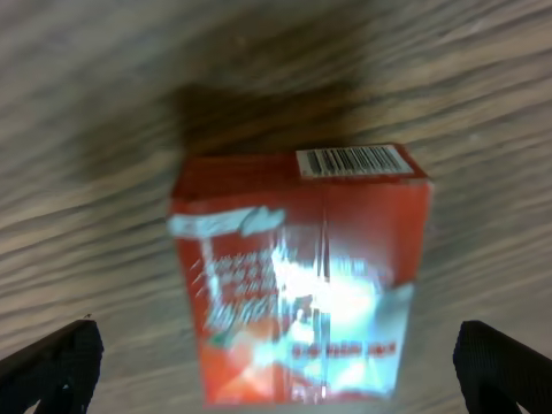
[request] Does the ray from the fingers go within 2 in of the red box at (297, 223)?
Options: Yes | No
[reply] Yes
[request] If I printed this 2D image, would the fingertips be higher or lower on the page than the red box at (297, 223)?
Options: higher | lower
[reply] lower
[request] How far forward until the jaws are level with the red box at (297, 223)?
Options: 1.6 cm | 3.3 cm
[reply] 1.6 cm
